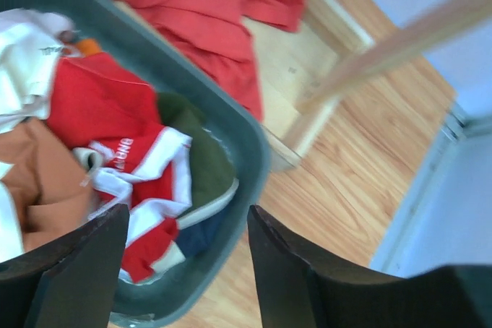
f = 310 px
Input: Give the distance from the end effector fingertips to the grey bin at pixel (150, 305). In meters, please. A rough figure will do. Tell me briefly.
Output: Around 0.21 m, I'd say.
